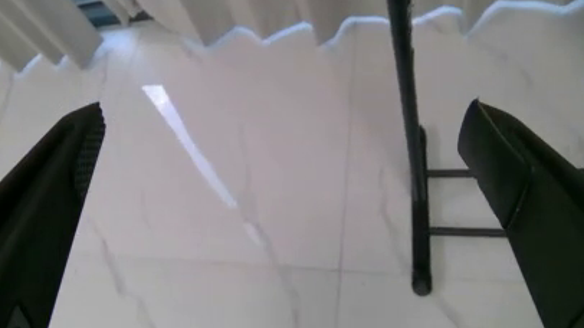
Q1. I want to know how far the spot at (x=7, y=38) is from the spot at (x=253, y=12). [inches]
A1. ~38.4 in

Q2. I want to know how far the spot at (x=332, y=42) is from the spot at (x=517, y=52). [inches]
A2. ~19.4 in

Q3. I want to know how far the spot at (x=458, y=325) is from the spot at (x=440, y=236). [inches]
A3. ~7.3 in

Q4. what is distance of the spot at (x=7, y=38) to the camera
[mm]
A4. ~1628 mm

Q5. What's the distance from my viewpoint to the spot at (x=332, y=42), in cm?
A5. ~141.8 cm

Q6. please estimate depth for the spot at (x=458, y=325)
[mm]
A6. ~990 mm

